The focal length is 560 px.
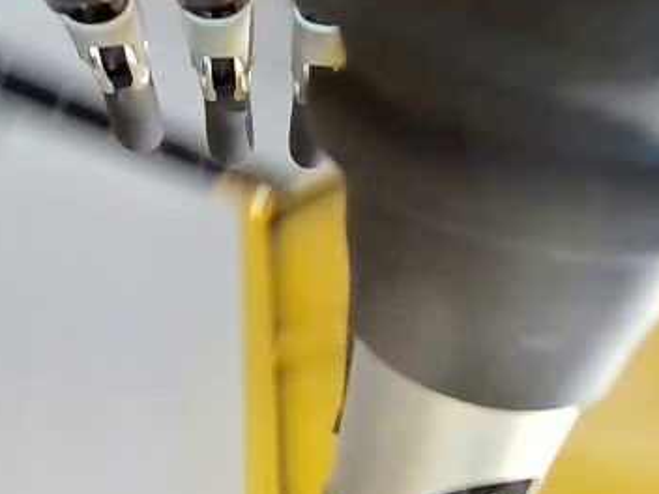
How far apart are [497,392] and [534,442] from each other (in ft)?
0.046

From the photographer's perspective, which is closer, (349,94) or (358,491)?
(349,94)

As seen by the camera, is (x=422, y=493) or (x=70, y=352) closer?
(x=422, y=493)

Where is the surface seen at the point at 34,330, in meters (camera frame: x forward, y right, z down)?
(0.693, -0.373, 0.105)

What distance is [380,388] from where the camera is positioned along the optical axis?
0.093m

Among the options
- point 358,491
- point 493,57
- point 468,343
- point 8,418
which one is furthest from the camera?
point 8,418

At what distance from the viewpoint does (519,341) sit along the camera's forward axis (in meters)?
0.074

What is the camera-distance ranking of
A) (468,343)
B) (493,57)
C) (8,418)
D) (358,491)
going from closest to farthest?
(493,57) → (468,343) → (358,491) → (8,418)

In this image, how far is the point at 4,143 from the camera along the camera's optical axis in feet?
2.453

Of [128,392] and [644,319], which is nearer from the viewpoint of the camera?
[644,319]

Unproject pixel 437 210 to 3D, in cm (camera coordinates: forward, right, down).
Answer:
(6.8, 1.3, -0.4)

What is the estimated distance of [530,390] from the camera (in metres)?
0.078

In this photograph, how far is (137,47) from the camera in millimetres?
171

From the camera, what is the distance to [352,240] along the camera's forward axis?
0.085m

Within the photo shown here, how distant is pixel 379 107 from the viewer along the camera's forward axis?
0.226ft

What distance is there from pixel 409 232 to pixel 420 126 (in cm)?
1.3

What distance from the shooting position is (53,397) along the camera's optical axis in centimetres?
68.5

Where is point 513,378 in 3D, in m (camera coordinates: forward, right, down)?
(0.078, 0.025, 0.018)

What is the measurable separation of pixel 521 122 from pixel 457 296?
25mm

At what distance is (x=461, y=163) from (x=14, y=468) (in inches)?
28.75

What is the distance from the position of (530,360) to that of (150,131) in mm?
162

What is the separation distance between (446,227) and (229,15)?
15.5 cm

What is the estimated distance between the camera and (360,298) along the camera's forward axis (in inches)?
3.53
